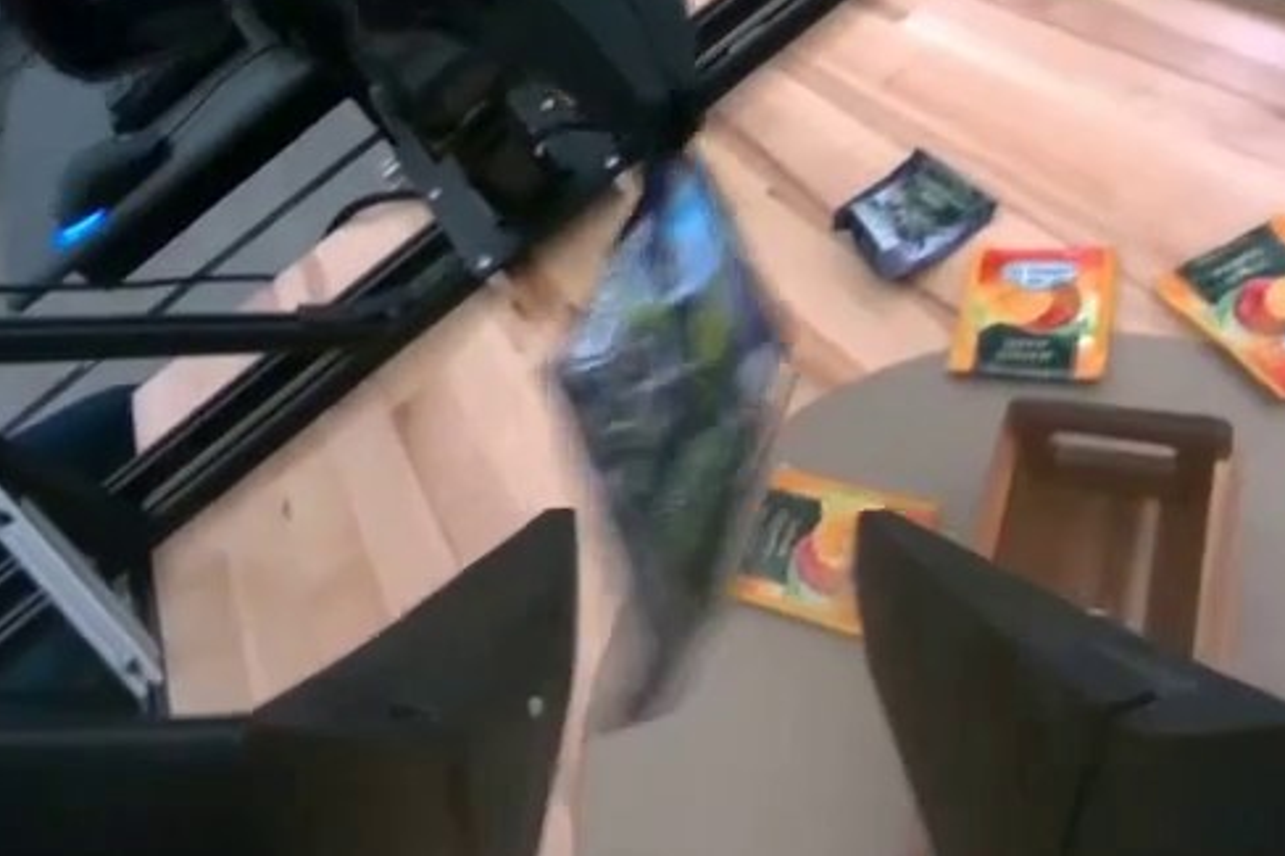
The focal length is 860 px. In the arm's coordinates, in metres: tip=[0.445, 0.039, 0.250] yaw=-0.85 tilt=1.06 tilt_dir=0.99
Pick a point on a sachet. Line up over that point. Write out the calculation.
Sachet: pixel (667, 409)
Where the gripper would land: (998, 851)
Gap right in the picture ≈ -0.005 m
Gap up in the picture ≈ 0.019 m
Picture right, in the arm's axes = (cos(yaw), sin(yaw)) = (cos(-0.85), sin(-0.85)) = (0.660, -0.751)
Picture up, in the arm's axes = (-sin(yaw), cos(yaw)) = (0.751, 0.660)
Move = gap right * picture right + gap up * picture up = -0.005 * (0.660, -0.751) + 0.019 * (0.751, 0.660) = (0.011, 0.016) m
New position = tip + move = (0.445, 0.039) + (0.011, 0.016) = (0.456, 0.055) m
Length of the move = sqrt(0.011^2 + 0.016^2) = 0.019 m
Lined up before the move (within 0.02 m)? 0.019 < 0.02, so yes
